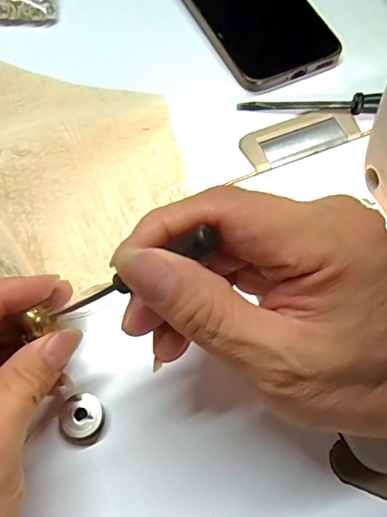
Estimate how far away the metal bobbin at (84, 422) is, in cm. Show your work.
Endpoints: (83, 393), (83, 445)
Physical size ≈ 2.5 cm
Apparent size = 445 - 393 = 52 px
Focal length ≈ 450 px
Depth = focal length · physical size / apparent size = 450 · 2.5 / 52 = 21.6 cm
